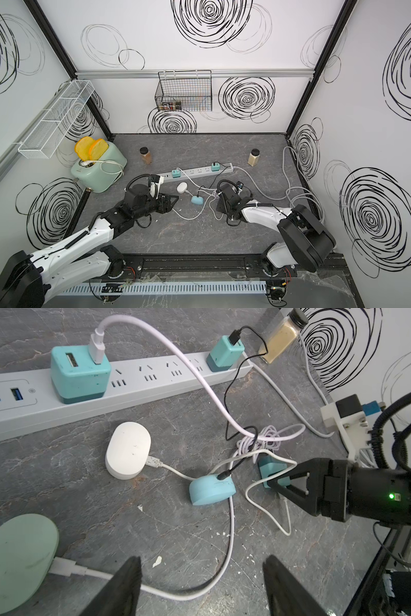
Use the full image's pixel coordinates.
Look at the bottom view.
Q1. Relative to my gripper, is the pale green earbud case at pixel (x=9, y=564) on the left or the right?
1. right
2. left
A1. 2

